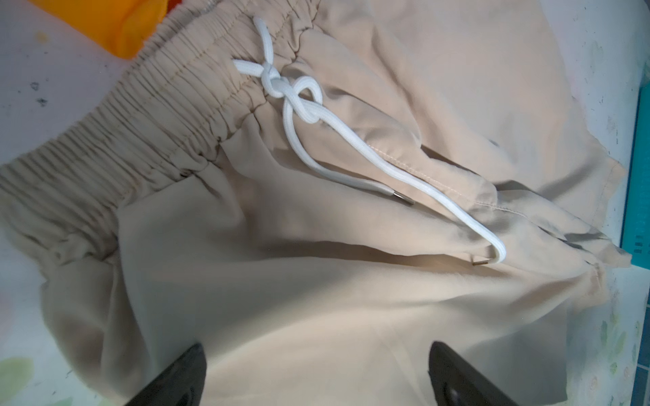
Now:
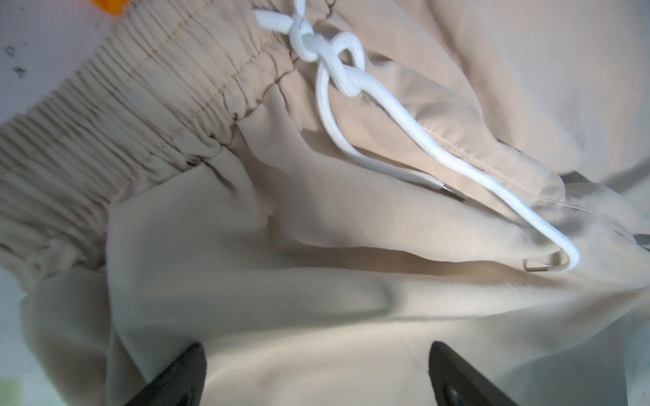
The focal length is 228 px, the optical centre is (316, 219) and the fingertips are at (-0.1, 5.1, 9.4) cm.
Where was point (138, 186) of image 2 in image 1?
[141, 193]
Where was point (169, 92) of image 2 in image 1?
[167, 122]
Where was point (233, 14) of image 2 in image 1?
[217, 63]
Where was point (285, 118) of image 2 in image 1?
[258, 140]
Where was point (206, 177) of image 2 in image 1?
[196, 186]
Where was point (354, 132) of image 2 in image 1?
[317, 149]
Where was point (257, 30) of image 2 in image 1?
[236, 75]
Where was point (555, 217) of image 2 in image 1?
[488, 218]
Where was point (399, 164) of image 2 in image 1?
[356, 175]
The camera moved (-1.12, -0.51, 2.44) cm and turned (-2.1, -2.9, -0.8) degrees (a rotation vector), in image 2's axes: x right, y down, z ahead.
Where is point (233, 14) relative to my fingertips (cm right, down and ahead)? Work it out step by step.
In image 1: (217, 63)
Lens distortion: small
Without the rotation = (217, 63) rotated by (2.1, 2.9, 0.8) degrees = (230, 52)
Shift in y = 52 - 14 = 38 px
Pixels from centre = 52 - 219 = -167 px
Depth = (focal length * move down - pixels from centre * move ahead) / shift = (228 * (-0.51) - (-167) * 2.44) / 38 = (-116.28 - (-407.48)) / 38 = 291.2 / 38 = 7.7 cm
Right of the camera ≈ -2.8 cm
Down from the camera ≈ -6.5 cm
Offset = (right, down, depth) - fingertips = (-2.8, -6.5, 7.7) - (-0.1, 5.1, 9.4) = (-2.7, -11.6, -1.7) cm
If I closed now, would that point be between the fingertips? no
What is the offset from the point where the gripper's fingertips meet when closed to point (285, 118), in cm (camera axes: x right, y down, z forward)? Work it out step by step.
In image 1: (258, 140)
Lens distortion: small
Without the rotation = (258, 140) rotated by (2.1, 2.9, 0.8) degrees = (271, 131)
Shift in x = 271 - 285 = -14 px
Pixels from centre = 271 - 316 = -45 px
Depth = (focal length * move right - pixels from centre * move ahead) / shift = (228 * (-1.12) - (-45) * 2.44) / (-14) = (-255.36 - (-109.8)) / (-14) = -145.56 / (-14) = 10.4 cm
Right of the camera ≈ -1.5 cm
Down from the camera ≈ -4.3 cm
Offset = (right, down, depth) - fingertips = (-1.5, -4.3, 10.4) - (-0.1, 5.1, 9.4) = (-1.4, -9.4, 1.0) cm
If I closed now, would that point be between the fingertips? no
